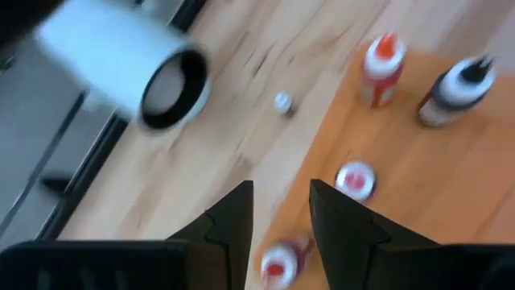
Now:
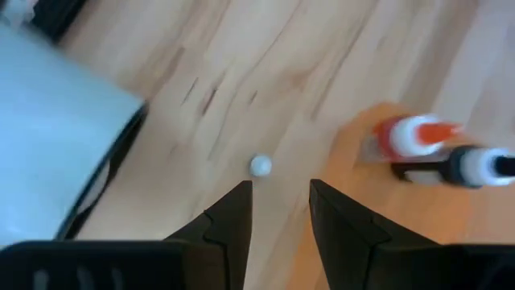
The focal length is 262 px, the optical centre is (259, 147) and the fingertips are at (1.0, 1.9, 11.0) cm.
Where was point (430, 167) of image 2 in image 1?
[427, 97]
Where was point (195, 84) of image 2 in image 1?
[252, 55]
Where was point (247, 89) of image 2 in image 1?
[288, 55]
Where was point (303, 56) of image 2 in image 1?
[335, 25]
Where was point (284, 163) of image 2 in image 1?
[310, 107]
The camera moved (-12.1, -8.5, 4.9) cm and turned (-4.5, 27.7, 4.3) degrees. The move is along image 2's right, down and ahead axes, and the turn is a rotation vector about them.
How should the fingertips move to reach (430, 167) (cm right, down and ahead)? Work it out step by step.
Match in image 1: (427, 97)
Lens distortion: small
Without the rotation = (427, 97) rotated by (4.5, -27.7, -4.3) degrees = (279, 78)
Shift in x = 279 - 430 = -151 px
Pixels from centre = 279 - 259 = 20 px
Depth = (focal length * move right - pixels from centre * move ahead) / shift = (262 * (-12.1) - 20 * 4.9) / (-151) = (-3170.2 - 98) / (-151) = -3268.2 / (-151) = 21.6 cm
Right of the camera ~ 14.3 cm
Down from the camera ~ 1.6 cm
From the fingertips = (right, down, depth) - fingertips = (14.3, 1.6, 21.6) - (1.0, 1.9, 11.0) = (13.3, -0.3, 10.6) cm
Would the fingertips close on that exact spot? no
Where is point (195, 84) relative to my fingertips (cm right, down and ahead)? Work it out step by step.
Match in image 1: (252, 55)
Lens distortion: small
Without the rotation = (252, 55) rotated by (4.5, -27.7, -4.3) degrees = (100, 21)
Shift in x = 100 - 195 = -95 px
Pixels from centre = 100 - 259 = -159 px
Depth = (focal length * move right - pixels from centre * move ahead) / shift = (262 * (-12.1) - (-159) * 4.9) / (-95) = (-3170.2 - (-779.1)) / (-95) = -2391.1 / (-95) = 25.2 cm
Right of the camera = (x - centre x) * depth / focal length = (195 - 259) * 25.2 / 262 = -6.2 cm
Down from the camera = (y - centre y) * depth / focal length = (84 - 147) * 25.2 / 262 = -6.1 cm
From the fingertips = (right, down, depth) - fingertips = (-6.2, -6.1, 25.2) - (1.0, 1.9, 11.0) = (-7.2, -8.0, 14.2) cm
Would the fingertips close on that exact spot? no
